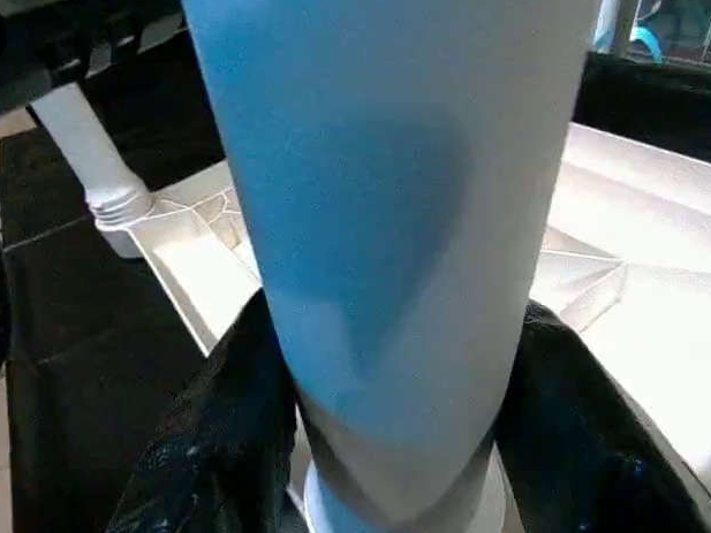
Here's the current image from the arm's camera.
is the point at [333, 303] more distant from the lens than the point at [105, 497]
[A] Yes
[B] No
B
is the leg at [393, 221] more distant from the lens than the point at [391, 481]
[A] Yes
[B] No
B
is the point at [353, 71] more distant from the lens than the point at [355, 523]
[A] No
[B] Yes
A
